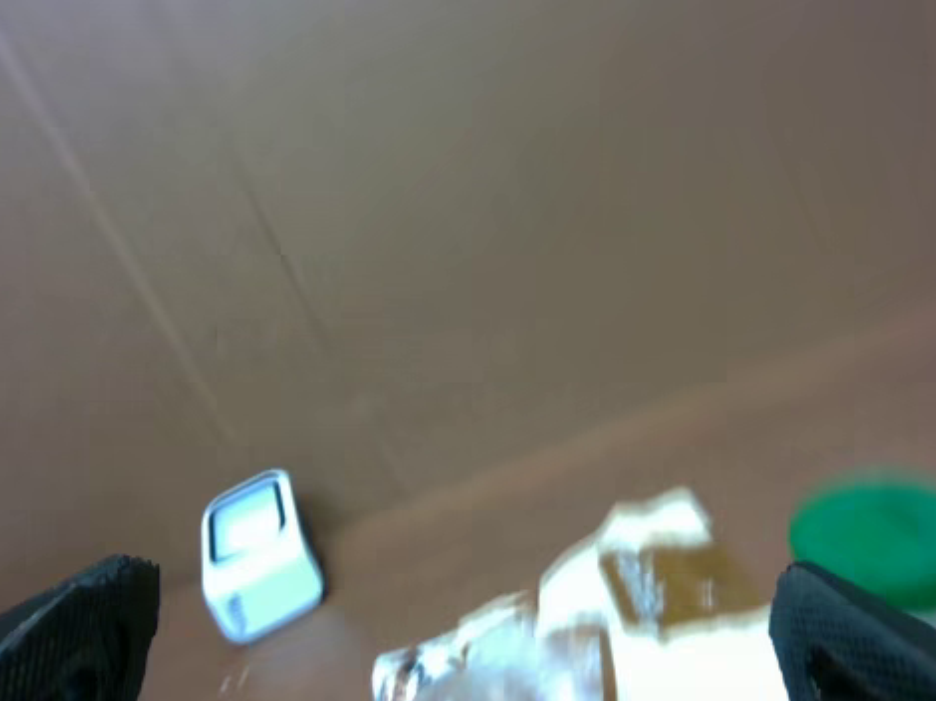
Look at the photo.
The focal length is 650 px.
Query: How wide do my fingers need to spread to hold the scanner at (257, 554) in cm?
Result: 9.5 centimeters
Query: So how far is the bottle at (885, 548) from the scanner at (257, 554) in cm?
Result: 45.7 centimeters
